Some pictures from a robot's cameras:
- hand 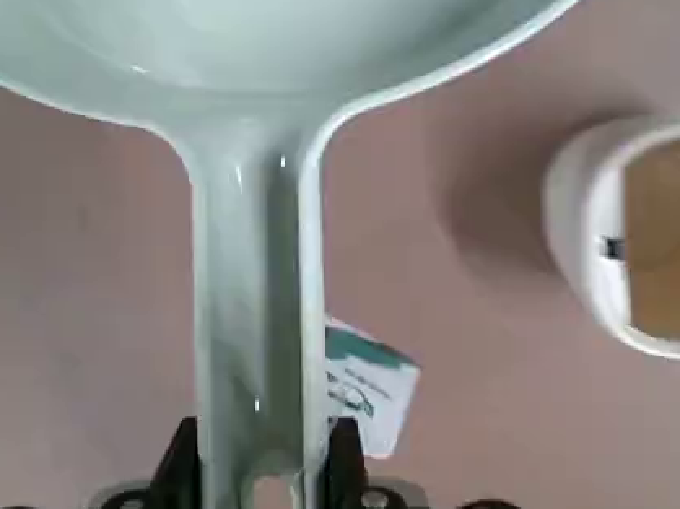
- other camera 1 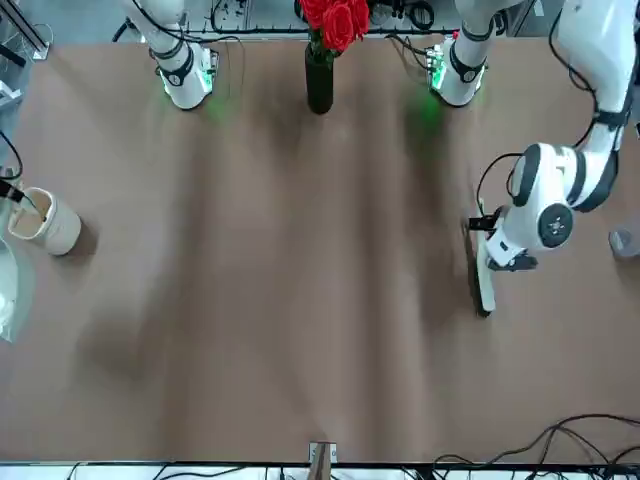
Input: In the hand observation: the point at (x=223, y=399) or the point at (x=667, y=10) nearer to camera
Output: point at (x=223, y=399)
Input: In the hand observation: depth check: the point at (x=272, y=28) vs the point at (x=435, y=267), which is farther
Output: point at (x=435, y=267)
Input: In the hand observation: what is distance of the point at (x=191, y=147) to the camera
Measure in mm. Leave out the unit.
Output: 143
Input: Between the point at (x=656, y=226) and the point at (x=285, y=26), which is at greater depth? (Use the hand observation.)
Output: point at (x=656, y=226)
